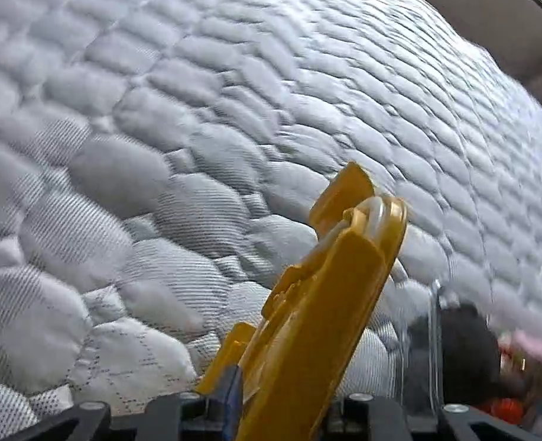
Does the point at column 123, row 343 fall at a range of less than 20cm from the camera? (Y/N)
N
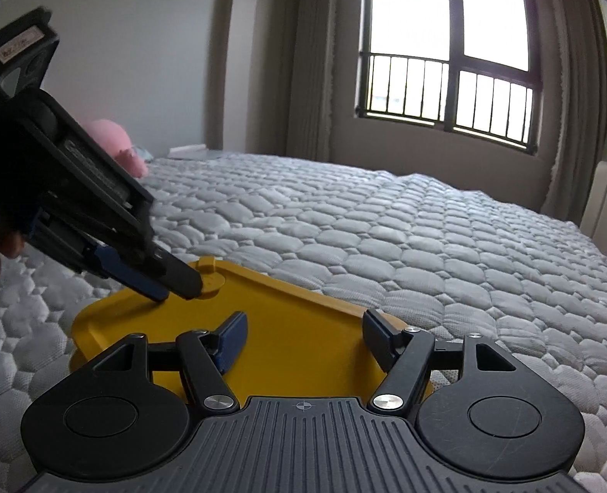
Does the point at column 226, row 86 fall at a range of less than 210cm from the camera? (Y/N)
Y
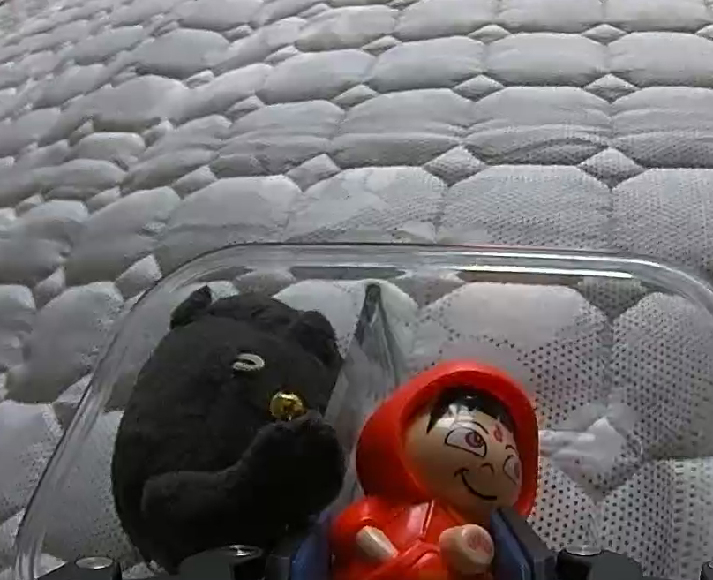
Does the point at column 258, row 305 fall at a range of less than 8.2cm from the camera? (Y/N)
N
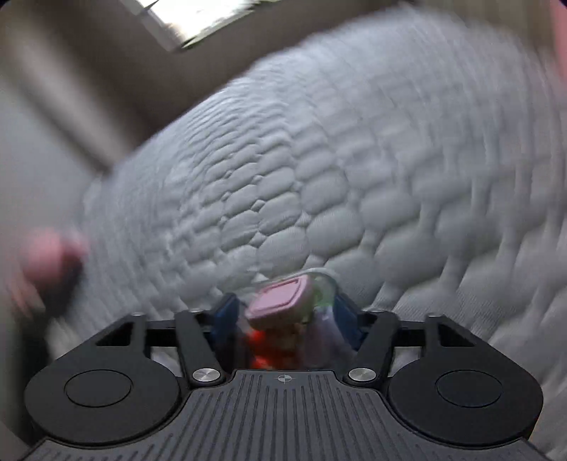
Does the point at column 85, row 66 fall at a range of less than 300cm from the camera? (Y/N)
Y
